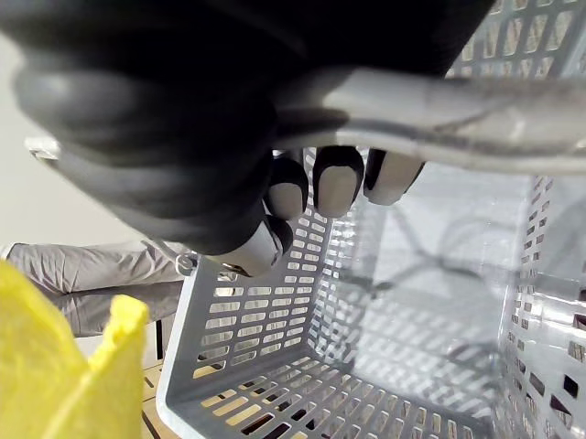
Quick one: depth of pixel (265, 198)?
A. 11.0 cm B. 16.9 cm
A. 11.0 cm
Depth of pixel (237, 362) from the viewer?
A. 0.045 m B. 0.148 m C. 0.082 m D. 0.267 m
D. 0.267 m
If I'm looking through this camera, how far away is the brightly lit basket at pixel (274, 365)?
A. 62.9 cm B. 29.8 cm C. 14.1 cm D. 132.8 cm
B. 29.8 cm
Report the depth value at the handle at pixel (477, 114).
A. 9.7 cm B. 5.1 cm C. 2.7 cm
B. 5.1 cm
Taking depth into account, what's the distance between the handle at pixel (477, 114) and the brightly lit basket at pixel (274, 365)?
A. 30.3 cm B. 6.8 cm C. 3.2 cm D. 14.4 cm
A. 30.3 cm
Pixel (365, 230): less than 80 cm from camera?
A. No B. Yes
B. Yes
